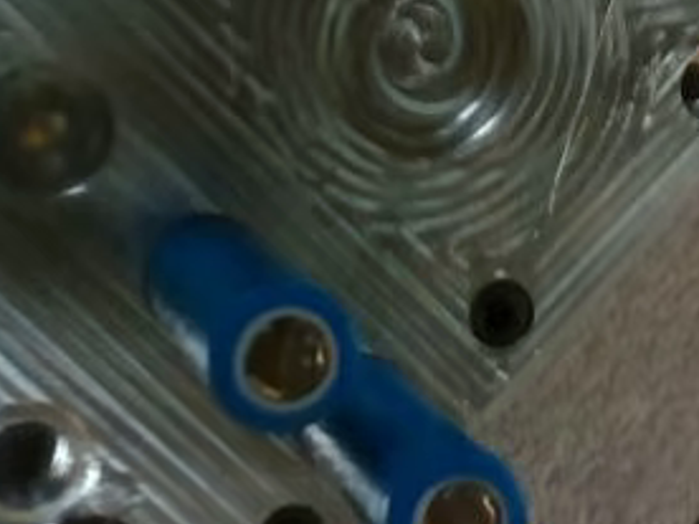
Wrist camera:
(1) What's the distance to the spot at [543, 107] from the camera position (centimetres)? Leave out the unit.
Solution: 22.7
(2) Give me the depth of the spot at [484, 277]. (Unit: centimetres) Leave out the unit.
Solution: 23.0
(3) distance camera the spot at [697, 307]
(Unit: centimetres) Leave out the unit.
Solution: 30.8
(4) Depth reading at the spot at [229, 499] (centimetres)? Leave out the unit.
Solution: 22.7
(5) Would you say the spot at [158, 186] lies more than 40 cm from where the camera is? True or false?
Solution: False.
